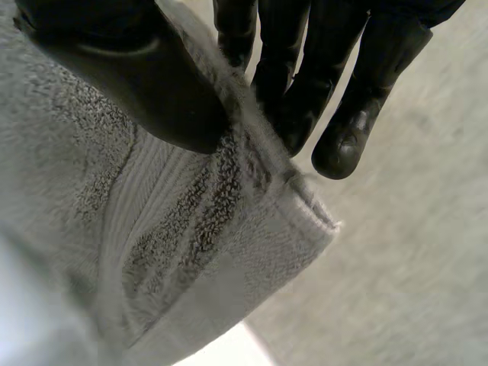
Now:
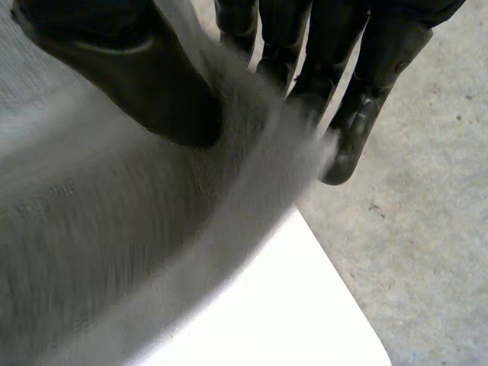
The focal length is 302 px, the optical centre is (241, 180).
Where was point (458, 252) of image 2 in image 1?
[332, 319]
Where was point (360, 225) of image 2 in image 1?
[270, 306]
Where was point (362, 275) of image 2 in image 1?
[277, 343]
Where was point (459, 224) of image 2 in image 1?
[329, 300]
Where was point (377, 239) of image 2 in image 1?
[283, 315]
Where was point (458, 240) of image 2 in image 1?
[331, 311]
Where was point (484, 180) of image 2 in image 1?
[337, 270]
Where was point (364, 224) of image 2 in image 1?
[273, 305]
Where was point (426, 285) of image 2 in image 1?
[318, 345]
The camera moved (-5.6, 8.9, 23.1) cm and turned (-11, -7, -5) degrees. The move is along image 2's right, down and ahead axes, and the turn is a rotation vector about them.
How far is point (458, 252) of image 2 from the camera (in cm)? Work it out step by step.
Match in image 1: (332, 319)
Lens distortion: small
With the camera's turn undone = (332, 319) rotated by (11, 7, 5) degrees = (356, 266)
Parallax in x = 356 - 458 = -102 px
Pixels from centre = 356 - 241 = 115 px
Depth = (focal length * move right - pixels from centre * move ahead) / parallax = (302 * (-5.6) - 115 * 23.1) / (-102) = (-1691.2 - 2656.5) / (-102) = -4347.7 / (-102) = 42.6 cm
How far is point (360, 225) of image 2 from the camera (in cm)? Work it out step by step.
Match in image 1: (270, 306)
Lens distortion: small
With the camera's turn undone = (270, 306) rotated by (11, 7, 5) degrees = (297, 247)
Parallax in x = 297 - 360 = -63 px
Pixels from centre = 297 - 241 = 56 px
Depth = (focal length * move right - pixels from centre * move ahead) / parallax = (302 * (-5.6) - 56 * 23.1) / (-63) = (-1691.2 - 1293.6) / (-63) = -2984.8 / (-63) = 47.4 cm
